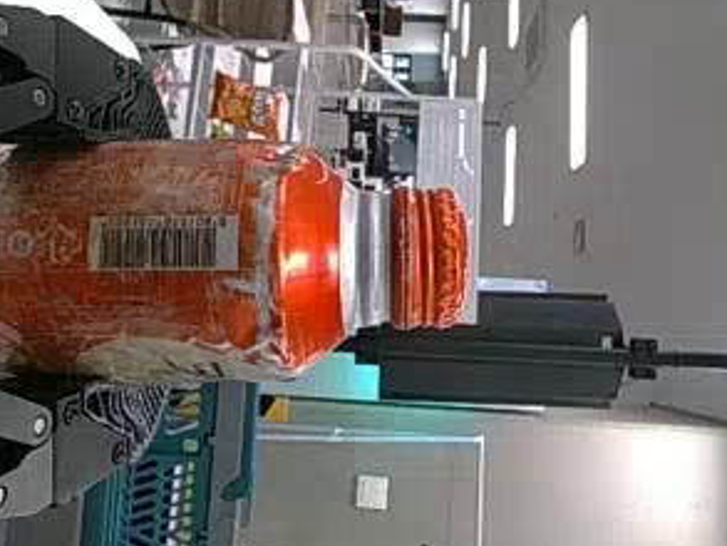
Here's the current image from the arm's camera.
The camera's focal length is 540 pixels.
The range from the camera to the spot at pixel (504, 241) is 622 cm.
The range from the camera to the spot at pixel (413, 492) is 222 cm.
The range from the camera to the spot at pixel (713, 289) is 251 cm.
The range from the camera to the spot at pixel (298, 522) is 223 cm.
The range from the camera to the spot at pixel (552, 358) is 151 cm.
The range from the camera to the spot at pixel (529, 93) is 590 cm.
